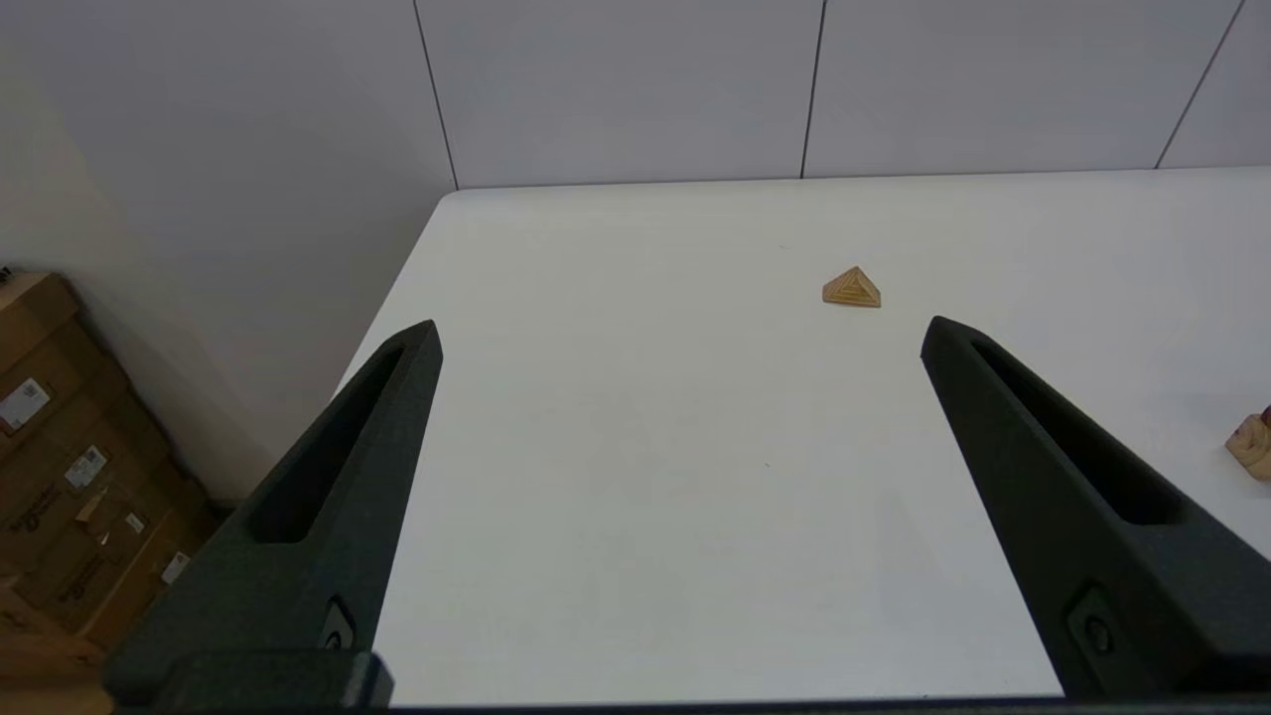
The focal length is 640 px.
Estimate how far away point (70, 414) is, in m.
0.904
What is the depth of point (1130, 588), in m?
0.070
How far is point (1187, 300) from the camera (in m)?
0.539
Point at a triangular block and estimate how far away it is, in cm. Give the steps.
Position in the image: (851, 288)
Endpoints: (827, 284), (876, 287)
Size in pixels = √((876 − 827)² + (287 − 284)²) = 49 px
Physical size ≈ 4.1 cm
Depth = focal length × physical size / size in pixels = 640 × 4.1 / 49 = 53.6 cm
